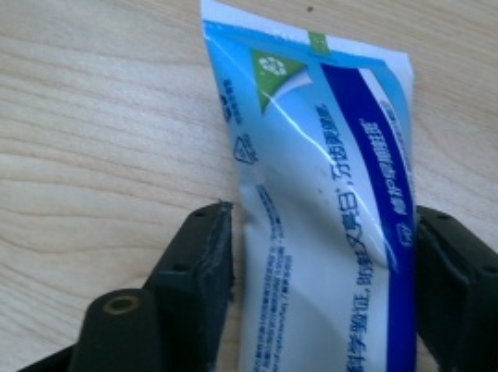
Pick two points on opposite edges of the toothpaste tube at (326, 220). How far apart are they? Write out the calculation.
Actual span ≈ 3.4 cm
Edges: (244, 222), (413, 219)
Apparent span = √((413 − 244)² + (222 − 219)²) = 169 px
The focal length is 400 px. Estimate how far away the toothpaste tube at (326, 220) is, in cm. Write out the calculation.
Distance from the camera = focal length × actual span ÷ apparent span = 400 × 3.4 ÷ 169 = 8.0 cm
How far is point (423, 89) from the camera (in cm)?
12.2
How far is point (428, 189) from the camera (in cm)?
11.6
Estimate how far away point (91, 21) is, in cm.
12.1
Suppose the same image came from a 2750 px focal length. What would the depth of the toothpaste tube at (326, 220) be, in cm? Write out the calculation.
Distance from the camera = focal length × actual span ÷ apparent span = 2750 × 3.4 ÷ 169 = 55.3 cm
